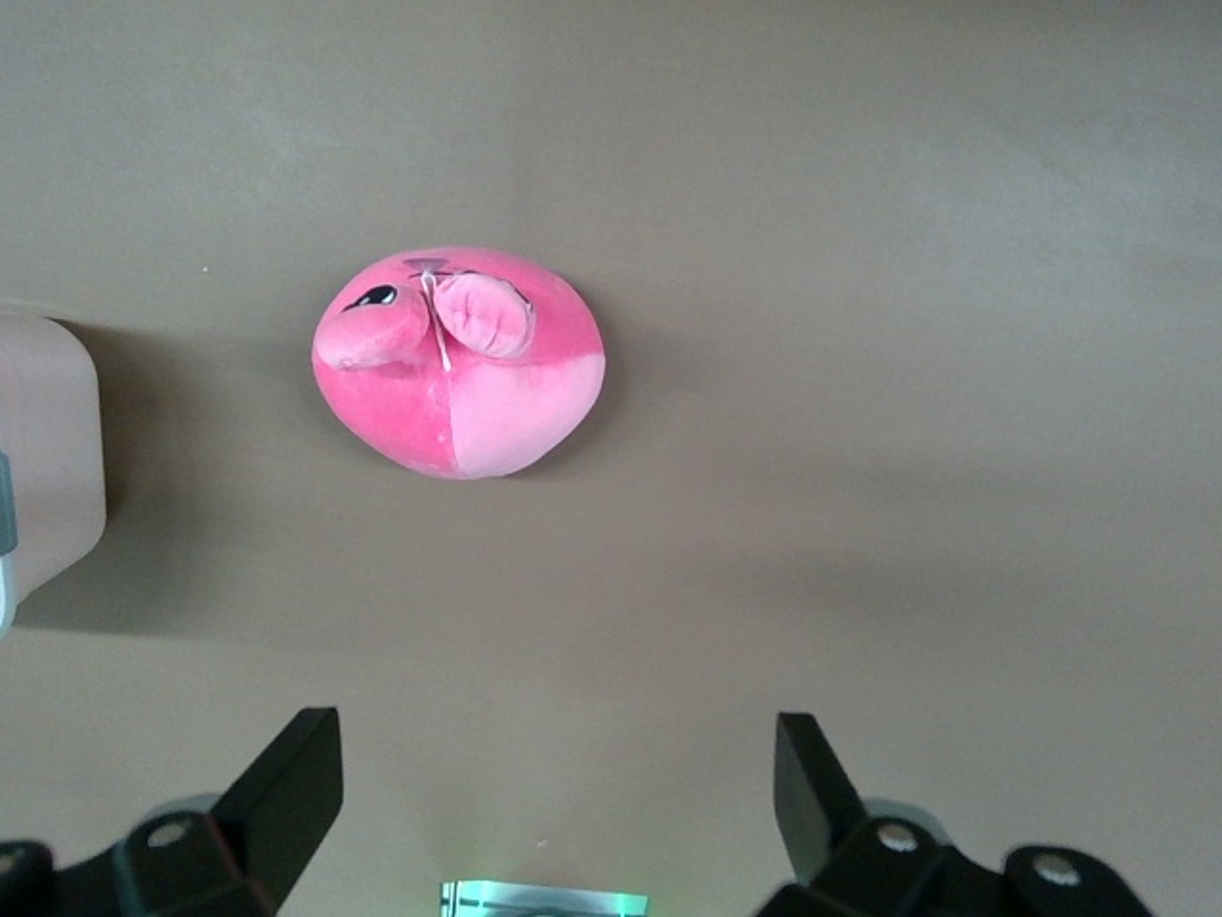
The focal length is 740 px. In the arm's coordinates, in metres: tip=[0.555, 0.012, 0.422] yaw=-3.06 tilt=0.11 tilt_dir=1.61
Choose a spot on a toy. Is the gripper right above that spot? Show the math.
Toy: at (461, 363)
Where the gripper would land: (598, 419)
Gap right in the image: about -0.075 m
Gap up in the image: about 0.056 m
Image right, in the arm's axes = (cos(yaw), sin(yaw)) = (cos(-3.06), sin(-3.06)) = (-0.997, -0.082)
Image up, in the arm's axes = (-sin(yaw), cos(yaw)) = (0.082, -0.997)
Move = gap right * image right + gap up * image up = -0.075 * (-0.997, -0.082) + 0.056 * (0.082, -0.997) = (0.079, -0.050) m
Goal = tip + move = (0.555, 0.012) + (0.079, -0.050) = (0.634, -0.038) m
Distance to move = sqrt(0.079^2 + (-0.050)^2) = 0.093 m
Lined up (within 0.02 m)? 0.093 >= 0.02, so no
